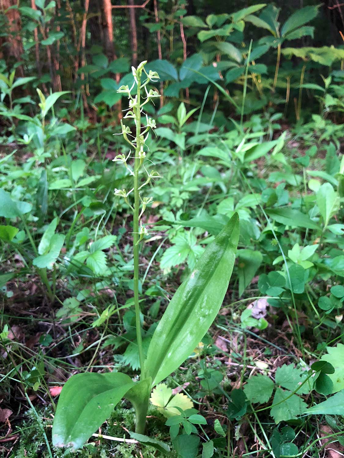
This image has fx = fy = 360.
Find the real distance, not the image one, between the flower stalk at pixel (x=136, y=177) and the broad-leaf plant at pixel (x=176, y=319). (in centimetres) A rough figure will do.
9 centimetres
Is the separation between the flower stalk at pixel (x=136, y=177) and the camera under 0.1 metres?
No
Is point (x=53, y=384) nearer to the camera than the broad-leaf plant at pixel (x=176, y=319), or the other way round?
The broad-leaf plant at pixel (x=176, y=319)
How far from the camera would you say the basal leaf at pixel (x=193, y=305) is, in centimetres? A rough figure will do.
22 centimetres
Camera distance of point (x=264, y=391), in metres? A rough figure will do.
0.23 metres
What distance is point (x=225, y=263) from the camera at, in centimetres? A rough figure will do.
21 centimetres
